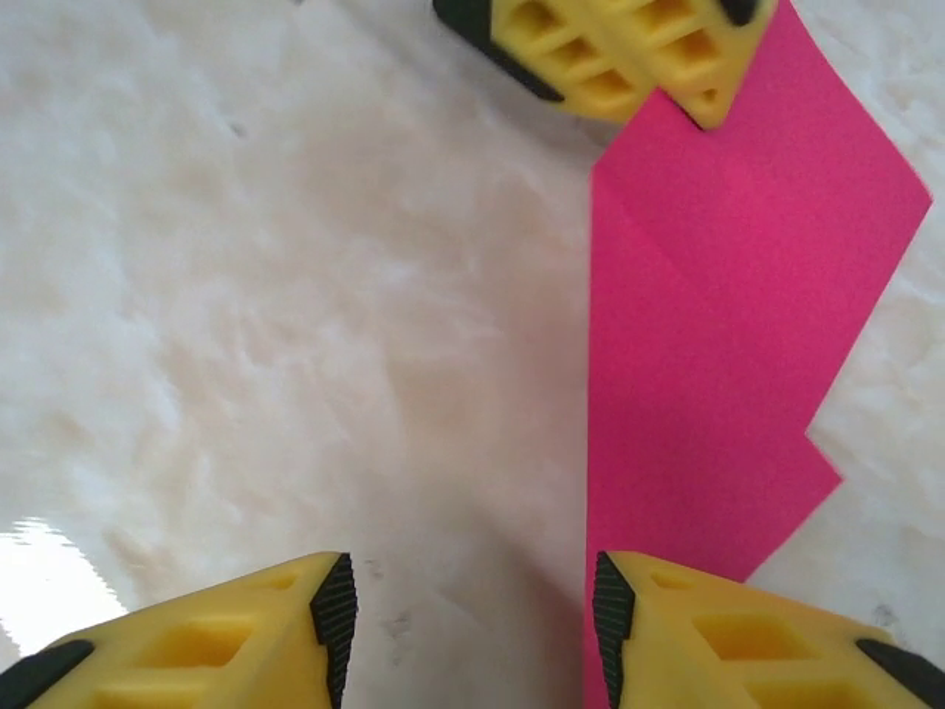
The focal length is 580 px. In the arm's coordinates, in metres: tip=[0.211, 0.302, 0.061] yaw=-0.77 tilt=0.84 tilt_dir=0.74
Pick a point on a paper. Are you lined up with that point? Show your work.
Paper: at (753, 237)
Going straight down, the gripper lands at: (459, 587)
Gap right in the image: about 0.075 m
Gap up in the image: about 0.084 m
Image right, in the arm's axes = (cos(yaw), sin(yaw)) = (cos(-0.77), sin(-0.77)) = (0.718, -0.696)
Image up, in the arm's axes = (-sin(yaw), cos(yaw)) = (0.696, 0.718)
Move = gap right * image right + gap up * image up = 0.075 * (0.718, -0.696) + 0.084 * (0.696, 0.718) = (0.112, 0.008) m
New position = tip + move = (0.211, 0.302) + (0.112, 0.008) = (0.323, 0.310) m
Distance to move = sqrt(0.112^2 + 0.008^2) = 0.112 m
Lined up (within 0.02 m)? 0.112 >= 0.02, so no
